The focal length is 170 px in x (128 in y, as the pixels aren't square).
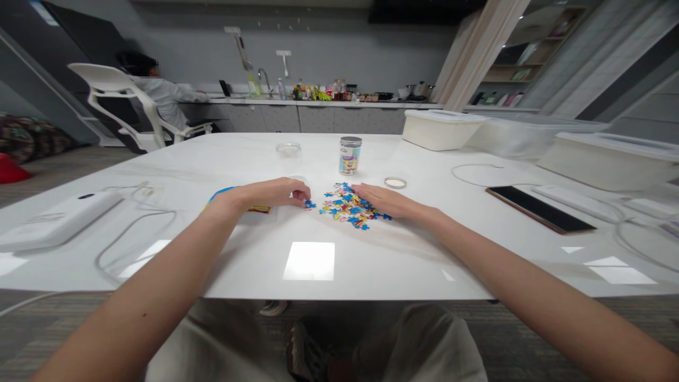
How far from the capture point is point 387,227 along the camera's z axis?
0.29 m

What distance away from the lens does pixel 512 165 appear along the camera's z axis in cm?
54.1

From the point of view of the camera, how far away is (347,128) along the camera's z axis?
1.99 m

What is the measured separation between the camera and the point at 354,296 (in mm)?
197

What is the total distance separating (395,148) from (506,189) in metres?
0.40

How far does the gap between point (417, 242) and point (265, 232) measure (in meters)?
0.25

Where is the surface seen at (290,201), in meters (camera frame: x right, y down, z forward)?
(-0.086, 0.025, 0.309)

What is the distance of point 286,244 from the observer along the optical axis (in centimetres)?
25.7

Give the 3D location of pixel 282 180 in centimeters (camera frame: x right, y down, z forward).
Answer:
(-9.4, -2.6, 29.0)

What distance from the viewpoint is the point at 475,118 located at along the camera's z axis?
1.805 feet

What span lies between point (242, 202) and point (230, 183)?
9.17 inches

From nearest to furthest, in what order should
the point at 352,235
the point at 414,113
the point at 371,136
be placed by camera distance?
the point at 352,235 < the point at 414,113 < the point at 371,136

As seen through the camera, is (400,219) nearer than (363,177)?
Yes

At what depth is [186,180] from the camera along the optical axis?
430 mm

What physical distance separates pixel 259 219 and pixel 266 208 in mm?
30

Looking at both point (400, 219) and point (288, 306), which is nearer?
point (400, 219)

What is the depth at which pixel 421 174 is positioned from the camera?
1.550 feet

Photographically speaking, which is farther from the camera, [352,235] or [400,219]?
[400,219]

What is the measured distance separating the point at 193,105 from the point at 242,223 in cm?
232.2

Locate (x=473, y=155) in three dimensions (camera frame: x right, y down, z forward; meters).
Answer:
(0.512, -0.180, 0.620)

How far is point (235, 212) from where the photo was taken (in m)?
0.22

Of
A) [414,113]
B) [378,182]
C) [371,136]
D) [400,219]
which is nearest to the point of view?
[400,219]

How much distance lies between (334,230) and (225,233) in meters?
0.16
